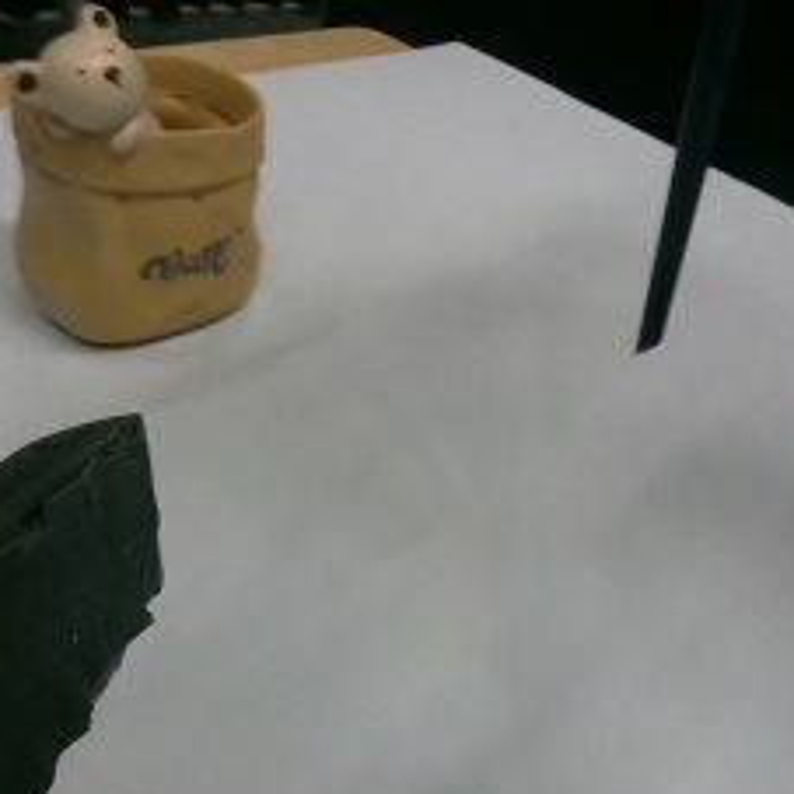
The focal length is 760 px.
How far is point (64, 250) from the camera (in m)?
0.24
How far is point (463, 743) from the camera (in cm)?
18.9
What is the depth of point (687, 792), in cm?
19.2
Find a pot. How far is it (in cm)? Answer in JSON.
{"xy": [138, 194], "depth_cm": 23.0}
